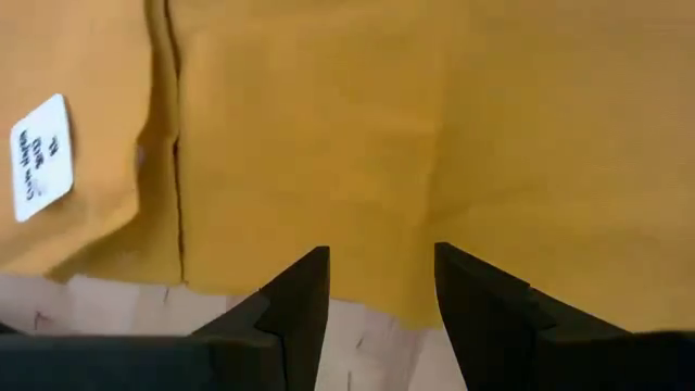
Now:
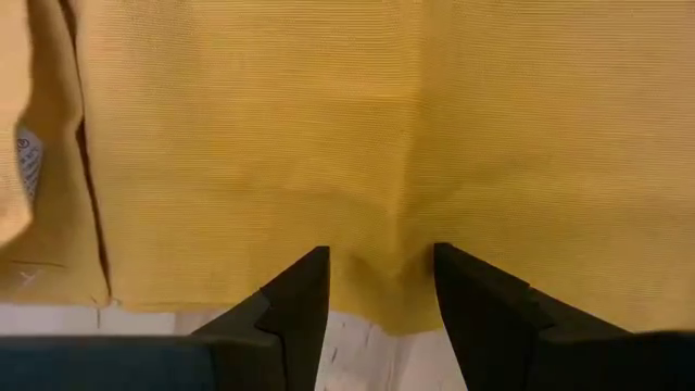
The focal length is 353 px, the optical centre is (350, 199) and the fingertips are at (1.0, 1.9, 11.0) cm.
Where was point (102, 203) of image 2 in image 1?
[185, 201]
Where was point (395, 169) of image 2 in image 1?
[420, 187]
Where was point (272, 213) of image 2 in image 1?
[319, 217]
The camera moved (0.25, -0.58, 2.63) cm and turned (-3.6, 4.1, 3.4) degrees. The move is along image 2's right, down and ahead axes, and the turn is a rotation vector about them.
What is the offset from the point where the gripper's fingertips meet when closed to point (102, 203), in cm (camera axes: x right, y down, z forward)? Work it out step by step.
Same point in image 1: (185, 201)
Lens distortion: small
Without the rotation = (185, 201) rotated by (3.6, -4.1, -3.4) degrees = (153, 189)
Shift in x = 153 - 102 = 51 px
Pixels from centre = 153 - 350 = -197 px
Depth = (focal length * move right - pixels from centre * move ahead) / shift = (353 * 0.25 - (-197) * 2.63) / 51 = (88.25 - (-518.11)) / 51 = 606.36 / 51 = 11.9 cm
Right of the camera ≈ -8.5 cm
Down from the camera ≈ 0.2 cm
From the fingertips = (right, down, depth) - fingertips = (-8.5, 0.2, 11.9) - (1.0, 1.9, 11.0) = (-9.5, -1.7, 0.9) cm
Is that point where the fingertips would close? no
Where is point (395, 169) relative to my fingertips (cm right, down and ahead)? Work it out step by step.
Same point in image 1: (420, 187)
Lens distortion: small
Without the rotation = (420, 187) rotated by (3.6, -4.1, -3.4) degrees = (393, 162)
Shift in y = 162 - 169 = -7 px, too small to triangulate
Depth ≈ 11.0 cm
Right of the camera = (x - centre x) * depth / focal length = (395 - 350) * 11.0 / 353 = 1.4 cm
Down from the camera = (y - centre y) * depth / focal length = (169 - 199) * 11.0 / 353 = -0.9 cm
From the fingertips = (right, down, depth) - fingertips = (1.4, -0.9, 11.0) - (1.0, 1.9, 11.0) = (0.4, -2.8, 0.0) cm
Is that point where the fingertips would close? no
